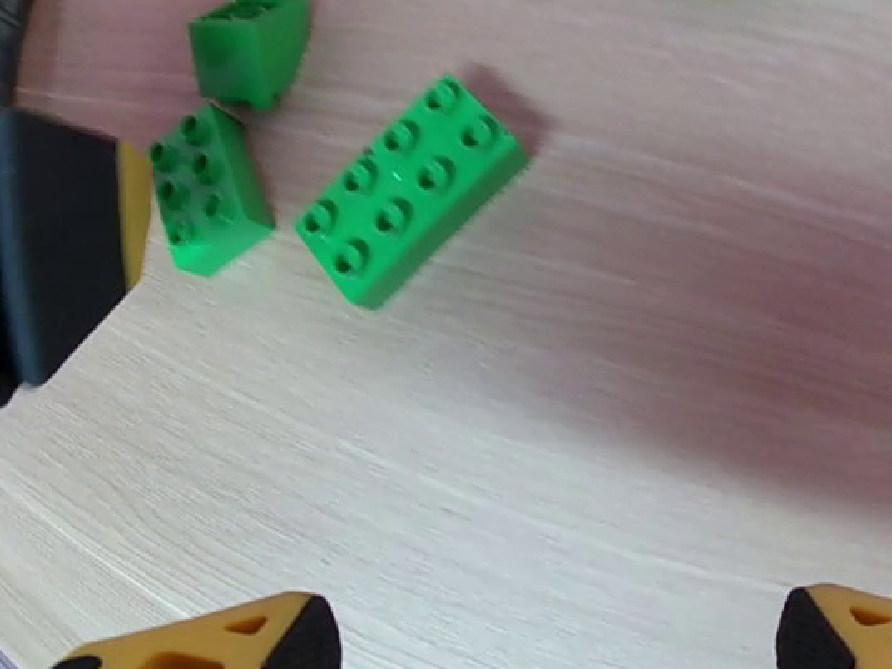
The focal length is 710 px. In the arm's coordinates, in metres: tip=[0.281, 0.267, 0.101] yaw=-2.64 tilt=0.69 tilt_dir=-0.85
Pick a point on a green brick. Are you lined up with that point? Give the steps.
Green brick: pixel (440, 162)
Spot straight below the gripper: (619, 532)
Error right in the picture ≈ -0.043 m
Error up in the picture ≈ 0.098 m
Picture right, in the arm's axes = (cos(yaw), sin(yaw)) = (cos(-2.64), sin(-2.64)) = (-0.877, -0.481)
Picture up, in the arm's axes = (-sin(yaw), cos(yaw)) = (0.481, -0.877)
Move = error right · picture right + error up · picture up = -0.043 · (-0.877, -0.481) + 0.098 · (0.481, -0.877) = (0.085, -0.065) m
New position = tip + move = (0.281, 0.267) + (0.085, -0.065) = (0.366, 0.202) m
Distance to move = √(0.085² + (-0.065)²) = 0.107 m
Lined up (within 0.02 m)? 0.107 ≥ 0.02, so no
